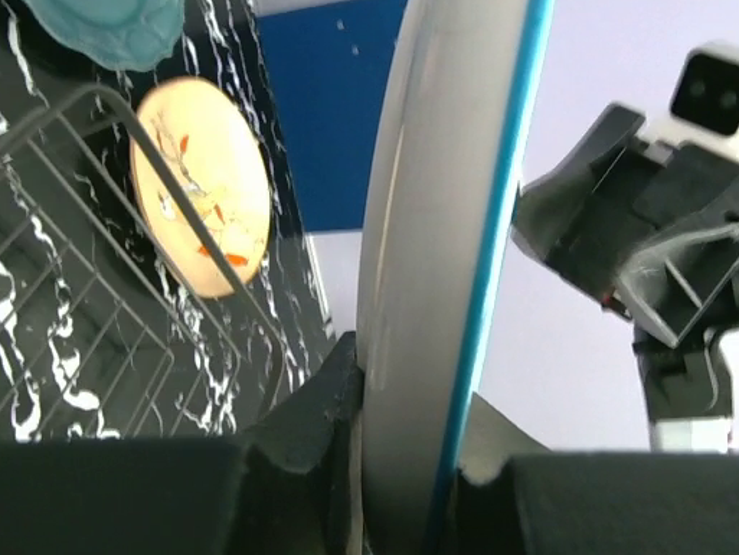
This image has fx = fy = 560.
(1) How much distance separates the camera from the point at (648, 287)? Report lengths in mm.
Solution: 248
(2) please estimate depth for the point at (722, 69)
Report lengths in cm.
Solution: 29.0
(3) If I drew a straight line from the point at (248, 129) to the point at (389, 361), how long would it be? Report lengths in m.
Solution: 0.563
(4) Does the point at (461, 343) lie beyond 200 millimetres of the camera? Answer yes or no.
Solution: No
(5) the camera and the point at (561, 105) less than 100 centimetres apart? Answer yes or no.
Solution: Yes
